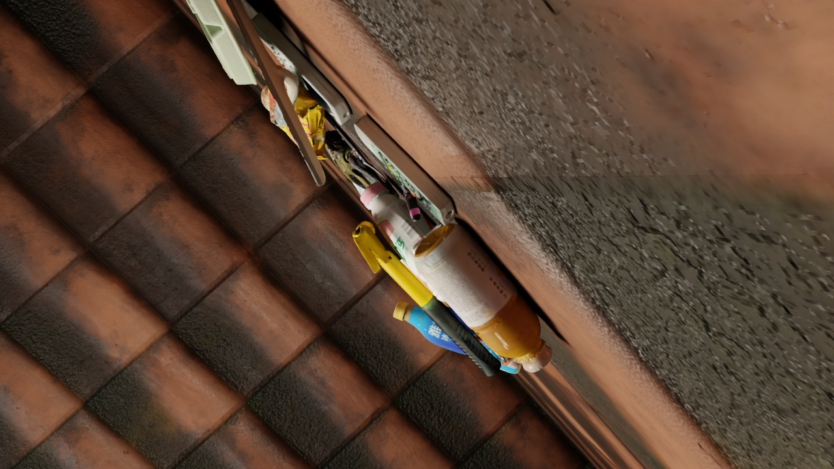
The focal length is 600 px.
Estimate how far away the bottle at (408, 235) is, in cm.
85.7
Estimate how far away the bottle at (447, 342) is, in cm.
95.9
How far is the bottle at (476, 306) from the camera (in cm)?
65.0
